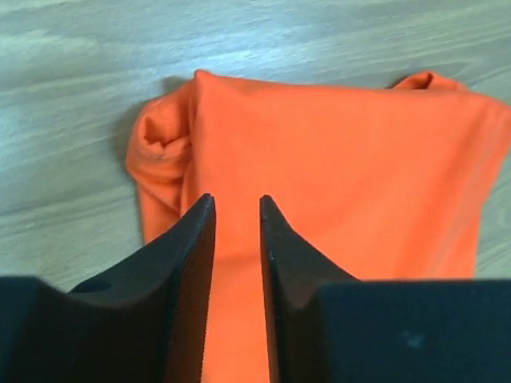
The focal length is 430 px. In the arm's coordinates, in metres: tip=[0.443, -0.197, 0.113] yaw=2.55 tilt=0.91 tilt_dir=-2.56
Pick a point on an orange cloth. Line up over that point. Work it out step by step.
Orange cloth: at (381, 174)
Spot straight below the gripper: (173, 180)
Offset right in the image: about 0.119 m
Offset up in the image: about -0.002 m
Image right, in the arm's axes = (cos(yaw), sin(yaw)) = (cos(2.55), sin(2.55)) = (-0.830, 0.558)
Image up, in the arm's axes = (-sin(yaw), cos(yaw)) = (-0.558, -0.830)
Move = offset right * image right + offset up * image up = 0.119 * (-0.830, 0.558) + (-0.002) * (-0.558, -0.830) = (-0.098, 0.068) m
New position = tip + move = (0.443, -0.197) + (-0.098, 0.068) = (0.345, -0.129) m
Distance to move = sqrt((-0.098)^2 + 0.068^2) = 0.119 m
Lined up already (within 0.02 m)? 0.119 >= 0.02, so no
